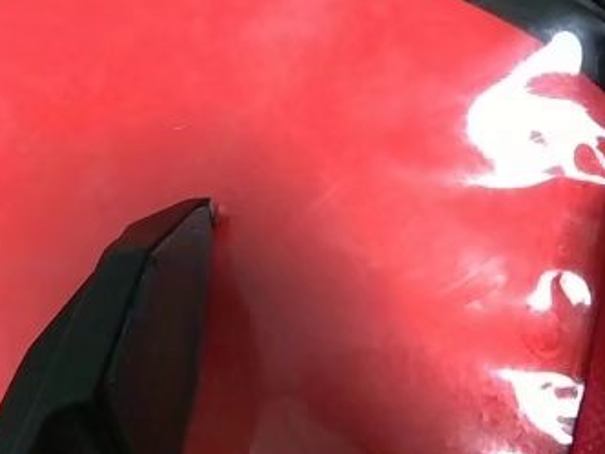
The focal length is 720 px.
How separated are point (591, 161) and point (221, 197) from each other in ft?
0.21

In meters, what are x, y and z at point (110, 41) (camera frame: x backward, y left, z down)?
(-0.130, 0.034, -0.033)

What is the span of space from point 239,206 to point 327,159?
1.7 cm

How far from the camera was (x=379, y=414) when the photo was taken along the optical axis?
0.390 ft

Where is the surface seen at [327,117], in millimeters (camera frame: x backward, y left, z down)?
(-125, -4, -19)

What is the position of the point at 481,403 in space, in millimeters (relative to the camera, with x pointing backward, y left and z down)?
(-117, -29, 29)

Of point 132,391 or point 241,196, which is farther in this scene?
point 241,196

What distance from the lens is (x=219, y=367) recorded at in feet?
0.40

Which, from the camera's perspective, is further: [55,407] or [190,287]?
[190,287]

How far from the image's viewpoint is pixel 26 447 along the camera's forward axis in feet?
0.24

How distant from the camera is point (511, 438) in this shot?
116mm

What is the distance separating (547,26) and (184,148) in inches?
2.61

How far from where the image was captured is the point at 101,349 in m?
0.09

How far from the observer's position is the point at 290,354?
0.397ft

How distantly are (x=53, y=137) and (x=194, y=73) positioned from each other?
0.087 feet

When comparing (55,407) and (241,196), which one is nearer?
(55,407)

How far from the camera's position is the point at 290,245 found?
0.12 m

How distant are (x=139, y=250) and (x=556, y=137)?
70 millimetres

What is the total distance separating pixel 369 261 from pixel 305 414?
2.7cm

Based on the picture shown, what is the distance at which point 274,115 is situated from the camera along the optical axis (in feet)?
0.41

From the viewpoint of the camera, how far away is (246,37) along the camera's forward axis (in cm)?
12.8
